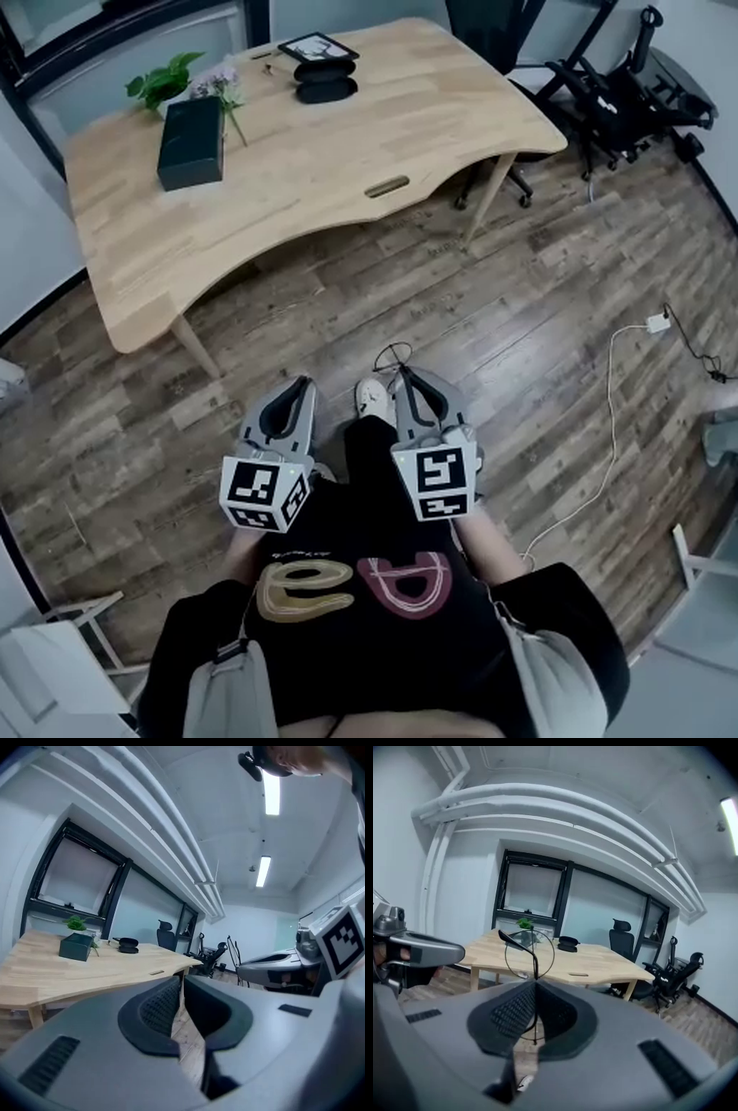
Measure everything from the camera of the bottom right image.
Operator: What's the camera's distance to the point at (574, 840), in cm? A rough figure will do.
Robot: Approximately 111cm.
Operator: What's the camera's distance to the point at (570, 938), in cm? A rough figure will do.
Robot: Approximately 94cm.
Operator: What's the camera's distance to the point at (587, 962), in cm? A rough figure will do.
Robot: Approximately 74cm.
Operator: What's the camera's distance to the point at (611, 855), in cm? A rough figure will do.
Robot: Approximately 124cm.
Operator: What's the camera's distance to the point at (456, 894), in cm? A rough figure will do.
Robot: Approximately 92cm.
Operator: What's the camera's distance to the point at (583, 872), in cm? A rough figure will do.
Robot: Approximately 154cm.
